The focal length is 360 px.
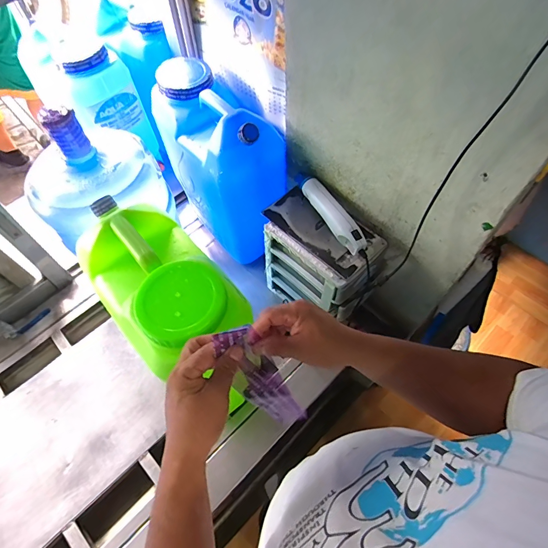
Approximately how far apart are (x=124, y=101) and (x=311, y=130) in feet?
1.91

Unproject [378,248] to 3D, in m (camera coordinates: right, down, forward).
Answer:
(0.214, -0.053, 0.737)

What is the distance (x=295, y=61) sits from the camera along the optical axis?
2.054ft

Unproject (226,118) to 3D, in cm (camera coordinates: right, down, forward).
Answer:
(-9.7, -31.5, 73.3)

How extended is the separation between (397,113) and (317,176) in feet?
0.85

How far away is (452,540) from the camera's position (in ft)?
0.80

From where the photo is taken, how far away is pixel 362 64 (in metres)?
0.53

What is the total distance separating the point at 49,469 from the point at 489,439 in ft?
2.86

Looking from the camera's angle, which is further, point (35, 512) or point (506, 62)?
point (35, 512)

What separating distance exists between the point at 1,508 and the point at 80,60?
1.01 meters

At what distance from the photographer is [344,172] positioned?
717 mm

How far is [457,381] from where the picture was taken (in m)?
0.40

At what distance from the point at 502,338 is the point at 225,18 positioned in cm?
173.1

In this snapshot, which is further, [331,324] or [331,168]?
[331,168]

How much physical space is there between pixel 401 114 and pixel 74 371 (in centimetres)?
93.6

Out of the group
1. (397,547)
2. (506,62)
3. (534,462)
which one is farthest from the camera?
(506,62)

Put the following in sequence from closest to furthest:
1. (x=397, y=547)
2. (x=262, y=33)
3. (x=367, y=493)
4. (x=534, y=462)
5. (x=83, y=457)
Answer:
1. (x=534, y=462)
2. (x=397, y=547)
3. (x=367, y=493)
4. (x=262, y=33)
5. (x=83, y=457)

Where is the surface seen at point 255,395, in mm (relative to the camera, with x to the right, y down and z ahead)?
(-21, 144, 429)

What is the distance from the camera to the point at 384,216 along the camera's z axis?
720 mm

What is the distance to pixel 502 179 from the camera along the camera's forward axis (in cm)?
49.9

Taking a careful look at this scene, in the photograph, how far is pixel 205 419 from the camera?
354 millimetres

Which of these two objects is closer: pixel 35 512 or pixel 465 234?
pixel 465 234

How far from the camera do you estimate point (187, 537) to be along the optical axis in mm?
331
